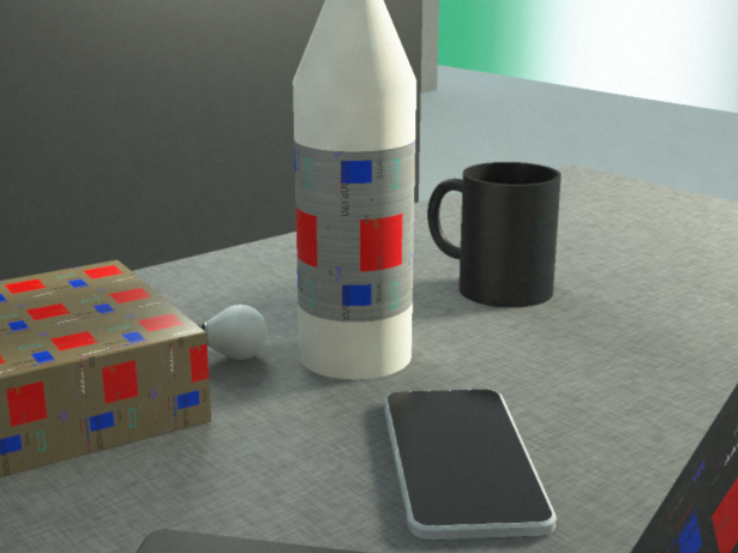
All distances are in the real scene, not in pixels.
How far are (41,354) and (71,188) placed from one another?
1.895 feet

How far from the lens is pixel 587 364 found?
0.702m

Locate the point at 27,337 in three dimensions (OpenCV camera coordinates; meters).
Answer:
(-0.195, 0.035, 0.592)

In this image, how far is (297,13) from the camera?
4.083ft

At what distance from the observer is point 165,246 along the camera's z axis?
3.968ft

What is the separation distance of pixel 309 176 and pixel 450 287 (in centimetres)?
23.0

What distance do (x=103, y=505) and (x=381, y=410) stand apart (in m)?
0.180

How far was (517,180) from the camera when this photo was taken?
2.738 feet

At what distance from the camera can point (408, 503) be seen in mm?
525

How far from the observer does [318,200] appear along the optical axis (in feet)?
2.114

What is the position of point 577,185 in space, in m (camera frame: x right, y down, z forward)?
(0.223, -0.097, 1.133)

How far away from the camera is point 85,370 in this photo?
568mm

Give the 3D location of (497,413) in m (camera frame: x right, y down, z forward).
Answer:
(0.075, 0.080, 0.617)

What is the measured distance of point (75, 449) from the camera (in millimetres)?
578

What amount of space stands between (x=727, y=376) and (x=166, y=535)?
38.5cm

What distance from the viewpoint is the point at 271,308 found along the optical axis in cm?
79.4
